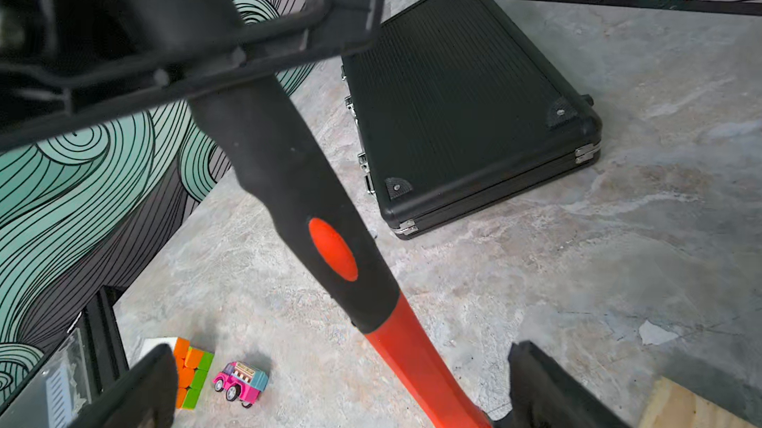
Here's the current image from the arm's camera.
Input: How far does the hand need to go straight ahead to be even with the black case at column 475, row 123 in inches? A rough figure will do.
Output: 11
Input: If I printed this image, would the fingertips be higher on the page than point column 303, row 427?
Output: yes
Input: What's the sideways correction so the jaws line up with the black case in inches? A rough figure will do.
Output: 5 to the right
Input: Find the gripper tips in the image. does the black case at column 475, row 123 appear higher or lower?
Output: higher
